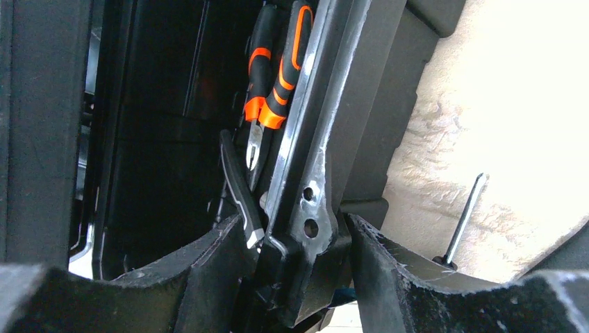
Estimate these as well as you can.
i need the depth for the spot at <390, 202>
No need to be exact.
around 19 cm

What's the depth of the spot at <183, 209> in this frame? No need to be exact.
around 27 cm

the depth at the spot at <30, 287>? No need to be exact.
around 3 cm

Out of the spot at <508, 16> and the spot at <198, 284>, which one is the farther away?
the spot at <508, 16>

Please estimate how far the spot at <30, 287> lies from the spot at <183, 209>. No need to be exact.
around 25 cm

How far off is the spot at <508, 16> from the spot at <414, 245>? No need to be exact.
around 13 cm

